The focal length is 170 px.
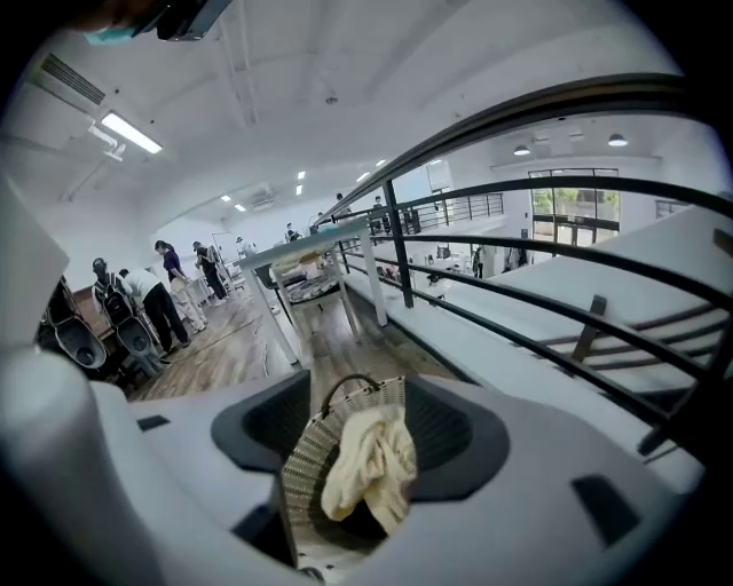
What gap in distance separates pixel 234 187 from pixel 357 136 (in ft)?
8.697

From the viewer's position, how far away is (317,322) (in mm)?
1572

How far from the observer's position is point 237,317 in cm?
221.5

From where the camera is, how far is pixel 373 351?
1.050m

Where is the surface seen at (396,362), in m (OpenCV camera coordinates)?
(0.212, 0.390, 0.922)

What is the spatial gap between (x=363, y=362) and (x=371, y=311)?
58.5cm

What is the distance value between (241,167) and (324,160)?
1.607m

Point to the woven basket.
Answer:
[300,459]

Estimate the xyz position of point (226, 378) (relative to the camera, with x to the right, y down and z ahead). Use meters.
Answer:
(-1.025, 0.660, 1.066)

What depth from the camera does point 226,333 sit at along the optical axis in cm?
180.4

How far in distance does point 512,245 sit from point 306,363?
4.023ft

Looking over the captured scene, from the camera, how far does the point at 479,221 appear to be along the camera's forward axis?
15.963 feet

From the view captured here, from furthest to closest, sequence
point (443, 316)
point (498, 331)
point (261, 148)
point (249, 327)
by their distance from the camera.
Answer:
point (261, 148)
point (249, 327)
point (443, 316)
point (498, 331)

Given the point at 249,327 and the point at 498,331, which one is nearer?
the point at 498,331

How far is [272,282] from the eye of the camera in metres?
1.564

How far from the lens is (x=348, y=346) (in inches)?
45.53

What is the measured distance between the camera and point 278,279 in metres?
0.913

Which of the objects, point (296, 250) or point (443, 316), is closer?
point (296, 250)
